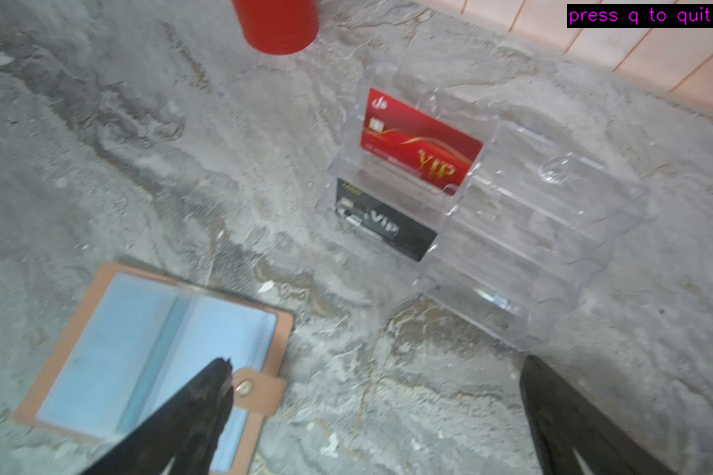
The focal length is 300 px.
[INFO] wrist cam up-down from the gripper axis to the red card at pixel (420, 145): 2.5 cm up
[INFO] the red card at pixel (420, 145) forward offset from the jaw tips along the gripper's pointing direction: 15.9 cm
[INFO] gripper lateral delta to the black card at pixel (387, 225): 0.6 cm to the right
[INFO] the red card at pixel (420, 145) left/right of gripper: Right
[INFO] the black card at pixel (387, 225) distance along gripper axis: 15.1 cm
